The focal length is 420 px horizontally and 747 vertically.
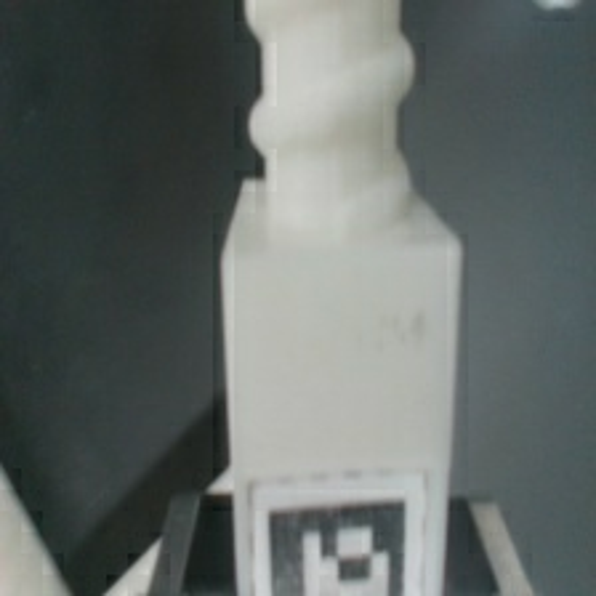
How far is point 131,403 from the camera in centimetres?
17.3

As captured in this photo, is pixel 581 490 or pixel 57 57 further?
pixel 581 490

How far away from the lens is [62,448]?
0.178 m

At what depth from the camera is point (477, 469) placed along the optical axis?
17.6 centimetres

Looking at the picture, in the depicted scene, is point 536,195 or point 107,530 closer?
point 536,195

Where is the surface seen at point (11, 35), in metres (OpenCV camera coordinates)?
(-0.100, -0.050, 0.144)

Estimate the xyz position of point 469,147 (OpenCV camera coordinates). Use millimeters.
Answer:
(59, -29, 149)

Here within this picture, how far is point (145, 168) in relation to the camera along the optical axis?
6.01 inches

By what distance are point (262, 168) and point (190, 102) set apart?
0.092ft

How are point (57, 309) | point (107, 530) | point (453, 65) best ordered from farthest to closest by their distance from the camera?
point (107, 530)
point (57, 309)
point (453, 65)

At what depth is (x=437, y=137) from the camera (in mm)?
148

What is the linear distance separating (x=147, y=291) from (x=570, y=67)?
6.20 inches

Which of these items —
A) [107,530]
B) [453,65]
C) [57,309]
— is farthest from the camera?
[107,530]

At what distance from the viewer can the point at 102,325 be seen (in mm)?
166

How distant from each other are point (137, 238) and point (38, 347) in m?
0.050

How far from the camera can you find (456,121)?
147mm

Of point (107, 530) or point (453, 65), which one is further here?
point (107, 530)

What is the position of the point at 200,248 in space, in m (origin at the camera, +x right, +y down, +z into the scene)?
(-0.038, -0.009, 0.158)

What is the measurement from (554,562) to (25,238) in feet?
0.755

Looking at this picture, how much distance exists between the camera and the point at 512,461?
6.87 inches

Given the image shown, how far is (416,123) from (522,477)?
97 millimetres

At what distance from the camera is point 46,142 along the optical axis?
5.96 inches

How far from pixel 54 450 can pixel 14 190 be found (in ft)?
0.207
